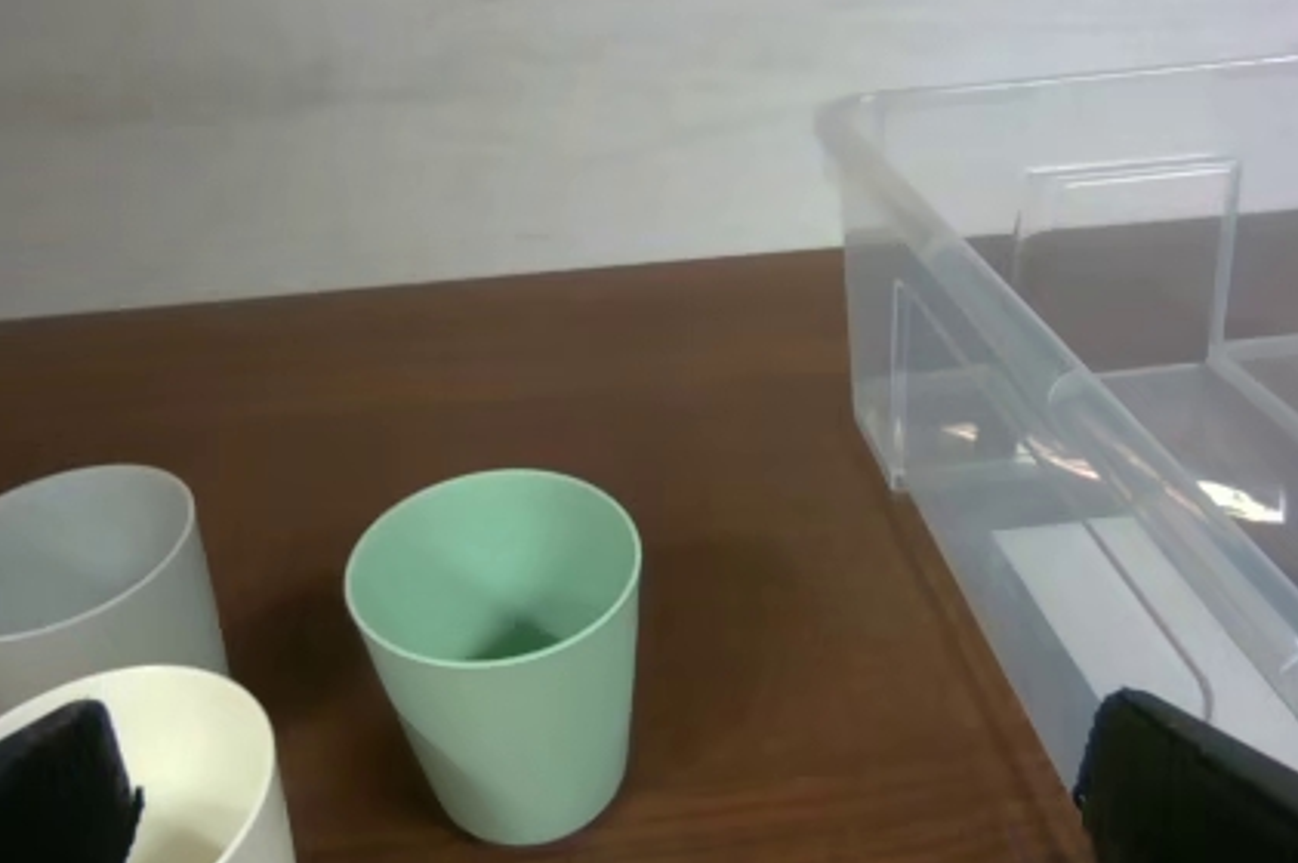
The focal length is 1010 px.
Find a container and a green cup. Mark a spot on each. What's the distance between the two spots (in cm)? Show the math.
Container: pixel (1225, 272), depth: about 44.0 cm
Green cup: pixel (494, 568), depth: about 30.5 cm
Gap in the image plane: about 32.5 cm
Depth gap = 44.0 - 30.5 = 13.5 cm
Total distance = sqrt(gap in the image plane^2 + depth gap^2) = sqrt(32.5^2 + 13.5^2) = 35.2 cm
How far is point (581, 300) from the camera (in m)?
0.593
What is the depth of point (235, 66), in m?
0.565
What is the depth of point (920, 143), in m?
0.413
